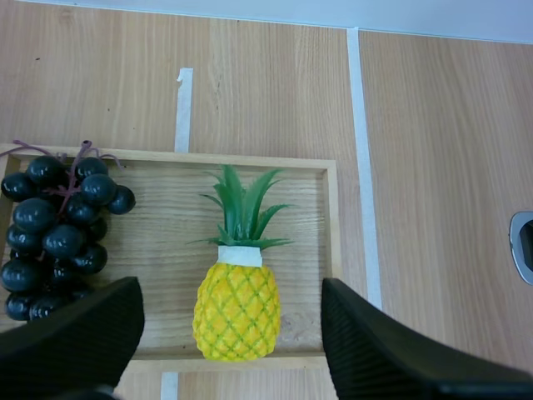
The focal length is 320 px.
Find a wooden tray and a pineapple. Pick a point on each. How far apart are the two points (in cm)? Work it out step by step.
Wooden tray: at (146, 239), depth ~ 25.2 cm
Pineapple: at (237, 308), depth ~ 19.4 cm
Offset in the image plane ~ 8.4 cm
Depth offset = 25.2 - 19.4 = 5.8 cm
Straight-line distance = sqrt(offset in the image plane**2 + depth offset**2) = sqrt(8.4**2 + 5.8**2) = 10.2 cm
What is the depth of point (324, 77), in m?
0.313
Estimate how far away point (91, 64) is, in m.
0.288
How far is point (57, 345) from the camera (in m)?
0.071
